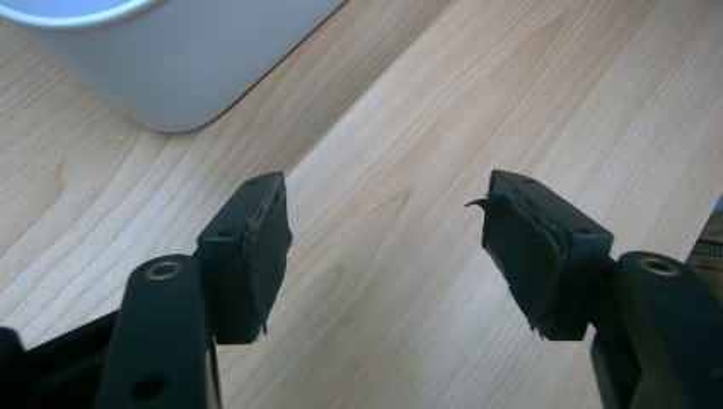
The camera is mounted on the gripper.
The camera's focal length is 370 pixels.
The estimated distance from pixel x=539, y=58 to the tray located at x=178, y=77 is 18.5 centimeters.
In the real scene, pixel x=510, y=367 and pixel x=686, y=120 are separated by 16.7 centimeters, point to point.
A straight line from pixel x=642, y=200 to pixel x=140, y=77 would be 23.0 centimeters long.
